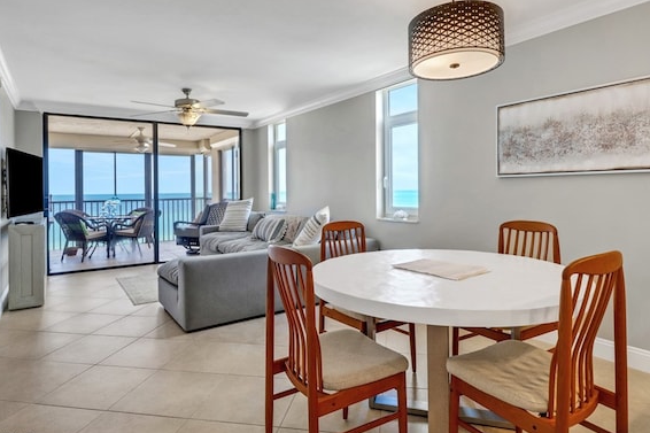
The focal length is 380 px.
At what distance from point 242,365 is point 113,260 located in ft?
15.9

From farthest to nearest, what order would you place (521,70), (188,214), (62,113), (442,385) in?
(188,214), (62,113), (521,70), (442,385)

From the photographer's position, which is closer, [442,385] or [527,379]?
[527,379]

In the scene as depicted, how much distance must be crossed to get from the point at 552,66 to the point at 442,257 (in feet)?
5.74

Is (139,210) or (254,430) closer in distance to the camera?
(254,430)

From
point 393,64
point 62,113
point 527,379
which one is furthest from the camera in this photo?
point 62,113

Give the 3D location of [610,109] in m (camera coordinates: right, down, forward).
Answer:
(1.84, -0.69, 2.44)

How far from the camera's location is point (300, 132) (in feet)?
18.2

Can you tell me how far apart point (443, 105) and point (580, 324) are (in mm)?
2645

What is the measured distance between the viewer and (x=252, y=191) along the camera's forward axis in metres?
6.91

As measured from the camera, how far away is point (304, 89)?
14.8 ft

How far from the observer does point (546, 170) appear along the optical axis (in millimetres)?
2777

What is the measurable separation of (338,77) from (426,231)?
6.21 ft

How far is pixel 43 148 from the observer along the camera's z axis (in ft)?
16.9

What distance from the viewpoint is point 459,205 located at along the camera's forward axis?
3.38 metres

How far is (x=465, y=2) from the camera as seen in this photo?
1712mm

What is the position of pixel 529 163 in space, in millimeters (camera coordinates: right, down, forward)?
(1549, -402, 2864)

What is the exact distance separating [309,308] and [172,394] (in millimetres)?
1391

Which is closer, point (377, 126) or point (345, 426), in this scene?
point (345, 426)

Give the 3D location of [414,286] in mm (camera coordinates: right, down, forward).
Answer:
(359, 282, 1542)

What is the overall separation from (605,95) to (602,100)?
1.3 inches

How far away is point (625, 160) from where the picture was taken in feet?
7.86

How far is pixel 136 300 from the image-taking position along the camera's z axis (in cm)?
401
